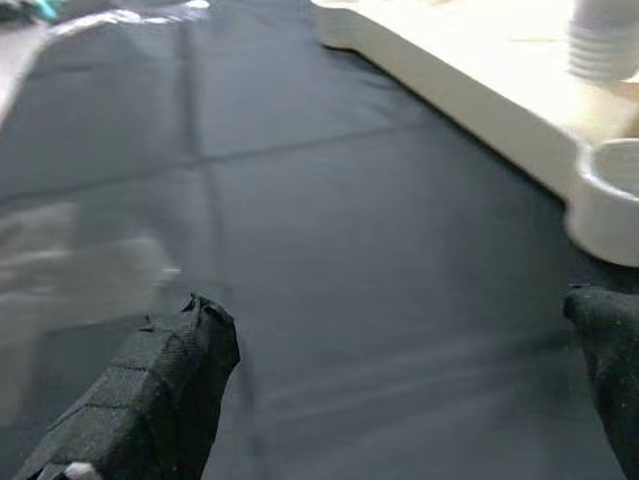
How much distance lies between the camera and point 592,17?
0.268m

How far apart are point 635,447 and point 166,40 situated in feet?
1.825

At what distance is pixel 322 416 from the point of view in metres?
0.190

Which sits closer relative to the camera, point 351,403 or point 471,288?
point 351,403

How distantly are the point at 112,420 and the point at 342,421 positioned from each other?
13.3 cm

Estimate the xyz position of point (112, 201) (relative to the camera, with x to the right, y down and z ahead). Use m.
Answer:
(-0.118, -0.021, 0.320)

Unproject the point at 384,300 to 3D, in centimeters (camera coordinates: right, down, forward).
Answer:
(2.9, 2.7, 23.6)

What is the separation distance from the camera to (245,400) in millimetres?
199

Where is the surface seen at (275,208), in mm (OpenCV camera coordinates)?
(-23, -17, 301)

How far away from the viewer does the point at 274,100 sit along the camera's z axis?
1.359 feet

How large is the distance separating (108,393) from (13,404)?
0.168 meters

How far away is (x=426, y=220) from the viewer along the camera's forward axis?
28.1 centimetres

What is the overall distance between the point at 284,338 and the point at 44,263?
136 millimetres

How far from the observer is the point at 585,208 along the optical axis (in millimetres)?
240

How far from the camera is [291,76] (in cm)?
44.9

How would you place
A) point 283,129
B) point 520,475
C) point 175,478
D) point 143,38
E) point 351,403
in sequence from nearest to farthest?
point 175,478 → point 520,475 → point 351,403 → point 283,129 → point 143,38

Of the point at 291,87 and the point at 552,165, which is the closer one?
the point at 552,165

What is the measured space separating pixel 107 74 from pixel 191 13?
6.65 inches

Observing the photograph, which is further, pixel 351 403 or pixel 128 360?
pixel 351 403

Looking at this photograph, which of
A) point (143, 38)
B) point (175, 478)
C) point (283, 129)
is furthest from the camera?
point (143, 38)

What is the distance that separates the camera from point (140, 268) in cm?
26.8

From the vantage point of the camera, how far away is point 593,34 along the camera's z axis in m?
0.270

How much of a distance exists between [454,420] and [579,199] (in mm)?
127
